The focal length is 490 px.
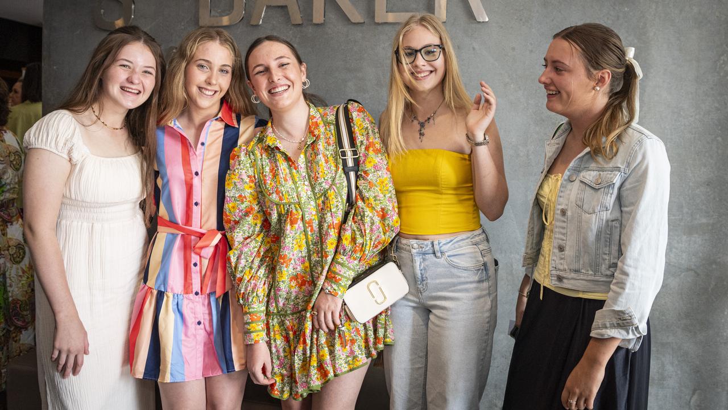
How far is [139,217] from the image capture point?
7.27 ft

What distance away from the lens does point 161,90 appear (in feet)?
7.34

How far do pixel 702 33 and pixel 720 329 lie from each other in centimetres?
159

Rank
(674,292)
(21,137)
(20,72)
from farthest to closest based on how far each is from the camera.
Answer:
(20,72) → (21,137) → (674,292)

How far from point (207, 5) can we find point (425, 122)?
1728 millimetres

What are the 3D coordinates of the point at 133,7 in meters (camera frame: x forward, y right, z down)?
(3.12, -1.48, -1.27)

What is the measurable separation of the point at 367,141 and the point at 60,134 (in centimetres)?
122

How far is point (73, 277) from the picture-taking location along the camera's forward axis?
2.02 metres

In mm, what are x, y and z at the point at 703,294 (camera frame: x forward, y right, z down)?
(2664, 1853, 486)

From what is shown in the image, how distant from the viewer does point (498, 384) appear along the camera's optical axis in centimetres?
296

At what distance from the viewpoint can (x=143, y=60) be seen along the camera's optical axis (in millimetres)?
2111

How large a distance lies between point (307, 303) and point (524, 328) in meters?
0.86

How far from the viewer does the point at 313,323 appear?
197 centimetres

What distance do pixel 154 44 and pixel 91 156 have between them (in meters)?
0.59

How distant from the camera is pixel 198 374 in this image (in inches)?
81.5

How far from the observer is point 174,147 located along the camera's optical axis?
2.14 metres

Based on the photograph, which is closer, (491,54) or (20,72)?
(491,54)

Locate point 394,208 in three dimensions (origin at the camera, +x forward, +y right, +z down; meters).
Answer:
(1.97, 0.13, 0.01)

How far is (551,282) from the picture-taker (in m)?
1.76

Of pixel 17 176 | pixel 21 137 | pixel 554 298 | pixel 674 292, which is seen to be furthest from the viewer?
pixel 21 137

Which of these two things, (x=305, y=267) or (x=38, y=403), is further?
(x=38, y=403)

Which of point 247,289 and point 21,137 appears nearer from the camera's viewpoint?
point 247,289

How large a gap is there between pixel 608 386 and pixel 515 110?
162cm
